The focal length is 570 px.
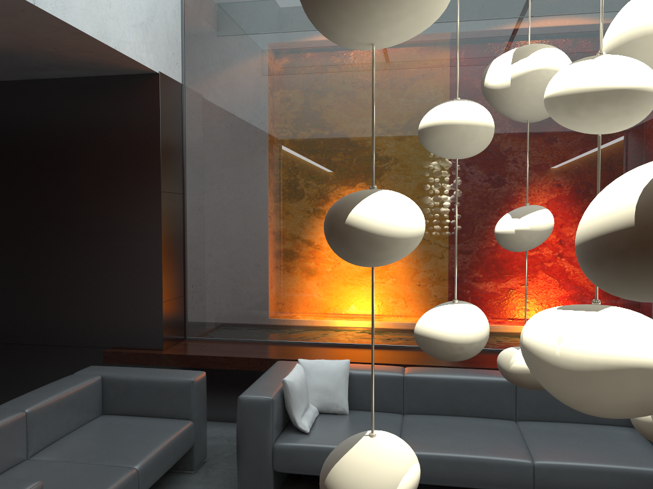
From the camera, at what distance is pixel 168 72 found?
5018 millimetres

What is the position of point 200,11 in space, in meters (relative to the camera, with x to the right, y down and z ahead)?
(-1.17, -2.16, 5.24)

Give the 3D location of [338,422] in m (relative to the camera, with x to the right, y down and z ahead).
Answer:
(0.08, 1.18, 3.75)

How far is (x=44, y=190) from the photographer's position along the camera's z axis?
507cm

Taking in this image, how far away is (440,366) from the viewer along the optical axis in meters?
4.41

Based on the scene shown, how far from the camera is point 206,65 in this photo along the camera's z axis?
525cm

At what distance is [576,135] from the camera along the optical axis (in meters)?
4.70

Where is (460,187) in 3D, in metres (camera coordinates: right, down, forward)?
(1.16, -0.49, 4.89)

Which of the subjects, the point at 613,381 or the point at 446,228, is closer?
the point at 613,381

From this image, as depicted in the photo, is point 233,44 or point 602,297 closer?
point 602,297

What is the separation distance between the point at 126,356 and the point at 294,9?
3411 millimetres

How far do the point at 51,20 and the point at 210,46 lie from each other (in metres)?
1.85

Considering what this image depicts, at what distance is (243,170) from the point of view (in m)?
5.23

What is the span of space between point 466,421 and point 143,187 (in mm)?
3228

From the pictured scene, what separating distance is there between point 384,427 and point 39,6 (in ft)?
11.0

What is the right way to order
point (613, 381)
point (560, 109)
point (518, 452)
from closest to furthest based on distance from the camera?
point (613, 381)
point (560, 109)
point (518, 452)

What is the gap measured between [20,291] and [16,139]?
138 centimetres

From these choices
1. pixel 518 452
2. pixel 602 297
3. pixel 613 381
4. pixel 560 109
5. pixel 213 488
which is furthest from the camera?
pixel 602 297

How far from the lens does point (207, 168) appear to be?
17.4 ft

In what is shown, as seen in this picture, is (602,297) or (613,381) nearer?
(613,381)

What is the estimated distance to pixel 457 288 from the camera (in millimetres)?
4925

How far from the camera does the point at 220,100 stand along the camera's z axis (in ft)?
17.2

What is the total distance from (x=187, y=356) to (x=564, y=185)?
137 inches
